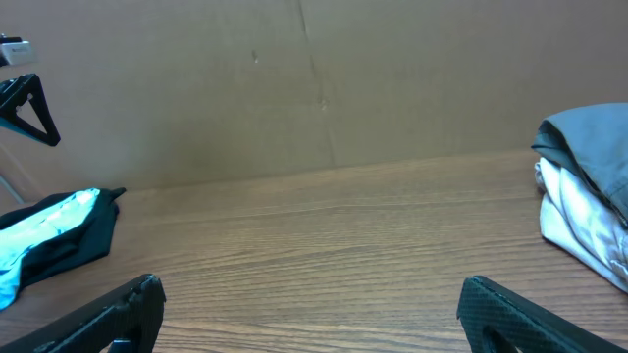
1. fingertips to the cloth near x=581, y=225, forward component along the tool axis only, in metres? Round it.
0.19 metres
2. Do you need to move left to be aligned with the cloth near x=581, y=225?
no
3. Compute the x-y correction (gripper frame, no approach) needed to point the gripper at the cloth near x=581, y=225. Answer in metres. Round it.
right by 0.26 metres, then down by 0.10 metres
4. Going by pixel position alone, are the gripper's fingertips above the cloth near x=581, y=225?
no
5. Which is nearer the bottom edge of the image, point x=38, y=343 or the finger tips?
point x=38, y=343
